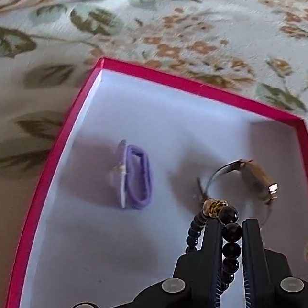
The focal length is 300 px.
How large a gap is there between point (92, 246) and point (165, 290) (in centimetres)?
11.7

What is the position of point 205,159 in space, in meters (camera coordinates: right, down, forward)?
(0.043, 0.005, 0.246)

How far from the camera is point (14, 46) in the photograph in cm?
30.2

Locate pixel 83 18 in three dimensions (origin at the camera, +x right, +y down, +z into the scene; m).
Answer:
(-0.097, -0.165, 0.338)

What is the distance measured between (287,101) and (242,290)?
0.223 metres

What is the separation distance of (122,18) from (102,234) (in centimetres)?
27.8

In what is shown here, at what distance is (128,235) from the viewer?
0.638 ft

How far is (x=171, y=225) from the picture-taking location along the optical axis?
20.5 cm

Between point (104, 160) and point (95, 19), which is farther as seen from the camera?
point (95, 19)

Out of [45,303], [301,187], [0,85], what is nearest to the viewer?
[45,303]

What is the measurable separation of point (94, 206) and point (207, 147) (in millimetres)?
112

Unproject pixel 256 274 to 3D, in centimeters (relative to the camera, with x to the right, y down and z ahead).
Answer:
(3.0, 3.7, 8.0)

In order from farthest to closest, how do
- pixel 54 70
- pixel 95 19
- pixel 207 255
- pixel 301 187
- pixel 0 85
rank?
pixel 95 19 > pixel 54 70 > pixel 0 85 > pixel 301 187 > pixel 207 255

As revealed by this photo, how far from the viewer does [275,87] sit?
1.047ft

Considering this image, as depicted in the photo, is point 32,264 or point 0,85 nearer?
point 32,264

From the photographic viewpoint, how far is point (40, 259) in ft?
0.565

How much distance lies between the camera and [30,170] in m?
0.206

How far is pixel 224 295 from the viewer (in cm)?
18.0

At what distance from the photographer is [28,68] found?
281 millimetres

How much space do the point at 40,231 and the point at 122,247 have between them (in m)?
0.056

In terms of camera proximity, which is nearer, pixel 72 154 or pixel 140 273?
pixel 140 273

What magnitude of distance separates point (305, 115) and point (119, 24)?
0.256 m

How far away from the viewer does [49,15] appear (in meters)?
0.322
